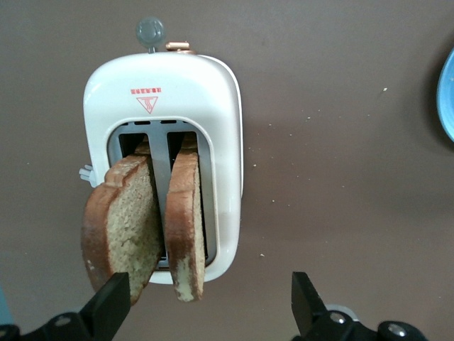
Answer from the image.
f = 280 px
Operator: With respect to the gripper's fingertips, which is closer: the blue plate near (443,104) or the bread slice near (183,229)?
Robot: the bread slice
Operator: As pictured, are the gripper fingers to the left or the right of the toaster?
Robot: right
Operator: Can you tell me whether moving the gripper 0.1 meters forward would leave its fingertips short of the toaster? Reply YES or NO.
Robot: NO
Operator: Toward the bread slice in the image: is the toaster moved up or down?
Robot: down
